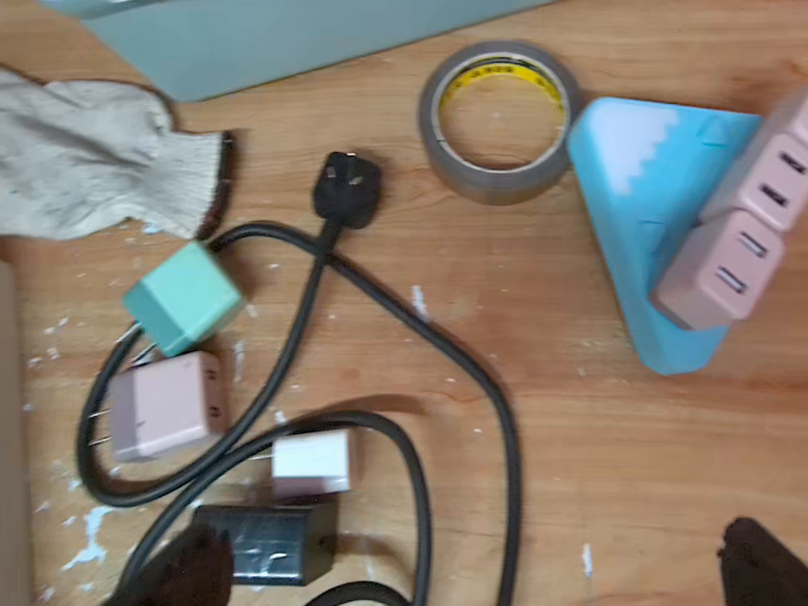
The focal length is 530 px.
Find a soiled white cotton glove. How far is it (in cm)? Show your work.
Pixel: (55, 160)
Endpoints: (59, 239), (66, 81)
Span in pixels = sqrt((66 - 59)^2 + (239 - 81)^2) = 158 px
Physical span ≈ 9.9 cm
Depth = focal length * physical span / span in pixels = 530 * 9.9 / 158 = 33.2 cm
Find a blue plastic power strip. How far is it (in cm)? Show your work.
Pixel: (653, 153)
Endpoints: (631, 338), (669, 104)
Span in pixels = sqrt((669 - 631)^2 + (338 - 104)^2) = 237 px
Physical span ≈ 11.6 cm
Depth = focal length * physical span / span in pixels = 530 * 11.6 / 237 = 25.9 cm
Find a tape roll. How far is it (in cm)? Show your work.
Pixel: (499, 57)
Endpoints: (479, 201), (514, 41)
Span in pixels = sqrt((514 - 479)^2 + (201 - 41)^2) = 164 px
Physical span ≈ 10.2 cm
Depth = focal length * physical span / span in pixels = 530 * 10.2 / 164 = 33.0 cm
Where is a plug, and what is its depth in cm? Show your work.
Pixel: (346, 192)
Endpoints: (339, 224), (356, 154)
Span in pixels = sqrt((356 - 339)^2 + (224 - 154)^2) = 72 px
Physical span ≈ 3.9 cm
Depth = focal length * physical span / span in pixels = 530 * 3.9 / 72 = 28.7 cm
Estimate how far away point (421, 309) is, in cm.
29.7
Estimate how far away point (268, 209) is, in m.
0.322
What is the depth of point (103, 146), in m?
0.330
